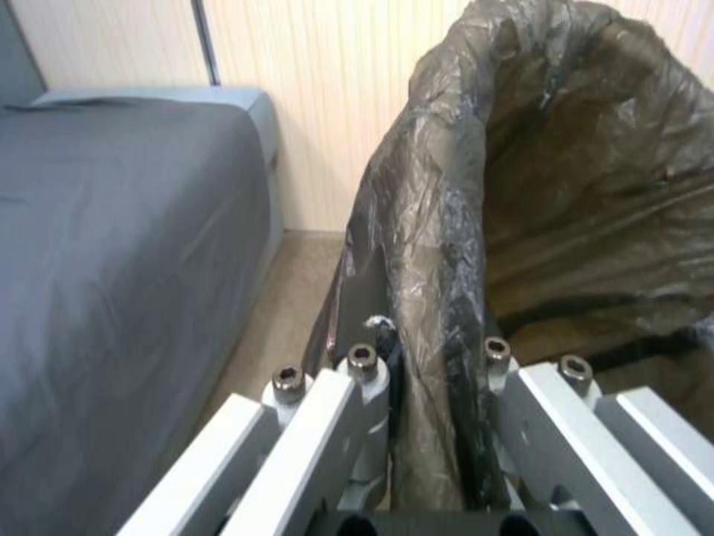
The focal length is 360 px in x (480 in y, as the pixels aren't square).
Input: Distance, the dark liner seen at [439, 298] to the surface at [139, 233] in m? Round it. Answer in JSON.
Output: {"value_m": 0.42}
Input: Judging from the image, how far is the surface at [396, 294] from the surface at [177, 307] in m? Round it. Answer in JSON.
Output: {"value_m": 0.42}
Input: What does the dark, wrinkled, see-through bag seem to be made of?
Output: Thin plastic
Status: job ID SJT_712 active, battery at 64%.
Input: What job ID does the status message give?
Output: The job ID is SJT_712.
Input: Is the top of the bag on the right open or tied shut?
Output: Open
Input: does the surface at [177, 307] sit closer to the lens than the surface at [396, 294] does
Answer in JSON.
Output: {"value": false}
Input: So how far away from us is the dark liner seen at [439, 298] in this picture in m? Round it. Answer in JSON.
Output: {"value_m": 0.11}
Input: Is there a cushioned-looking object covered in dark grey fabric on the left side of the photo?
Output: Yes, there is.
